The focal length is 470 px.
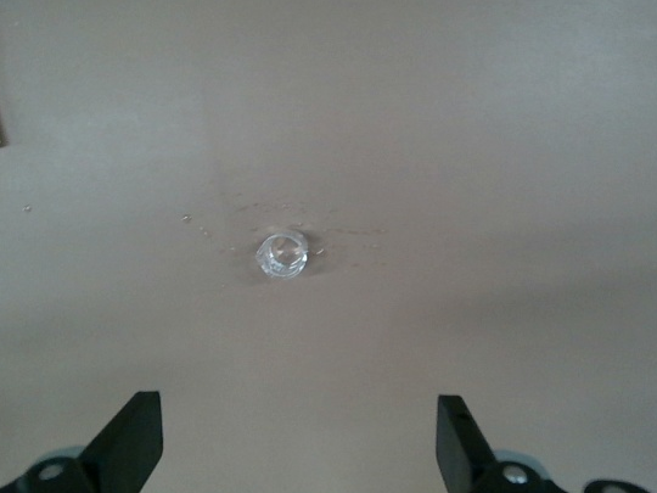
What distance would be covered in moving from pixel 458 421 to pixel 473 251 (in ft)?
1.43

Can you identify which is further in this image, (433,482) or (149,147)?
(433,482)

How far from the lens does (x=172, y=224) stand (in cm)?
54.8

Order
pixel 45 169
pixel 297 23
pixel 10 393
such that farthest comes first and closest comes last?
pixel 10 393 → pixel 45 169 → pixel 297 23

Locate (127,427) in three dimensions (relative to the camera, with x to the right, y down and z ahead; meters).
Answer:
(-0.055, 0.049, 0.129)

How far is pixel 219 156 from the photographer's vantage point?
0.53m

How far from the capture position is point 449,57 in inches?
20.00

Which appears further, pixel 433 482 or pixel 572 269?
pixel 433 482

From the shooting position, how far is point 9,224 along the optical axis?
0.55m

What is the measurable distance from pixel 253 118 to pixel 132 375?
1.133 feet

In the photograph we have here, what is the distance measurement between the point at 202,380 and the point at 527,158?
465mm

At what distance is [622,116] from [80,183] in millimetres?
620

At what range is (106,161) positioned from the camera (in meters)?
0.54

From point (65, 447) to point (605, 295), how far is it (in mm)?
692

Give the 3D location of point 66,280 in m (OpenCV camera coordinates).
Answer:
(-0.313, 0.040, 0.564)

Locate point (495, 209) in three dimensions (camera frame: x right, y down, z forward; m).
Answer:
(0.192, -0.042, 0.536)

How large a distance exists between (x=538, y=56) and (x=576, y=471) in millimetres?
506

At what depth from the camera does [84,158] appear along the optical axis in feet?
1.76

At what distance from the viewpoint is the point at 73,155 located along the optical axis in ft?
1.76

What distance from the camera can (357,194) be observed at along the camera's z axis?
53.6 centimetres

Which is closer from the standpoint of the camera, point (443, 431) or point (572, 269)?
point (443, 431)

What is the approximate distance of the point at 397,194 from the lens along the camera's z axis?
53.5cm

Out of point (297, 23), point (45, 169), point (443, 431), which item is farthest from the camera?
point (45, 169)
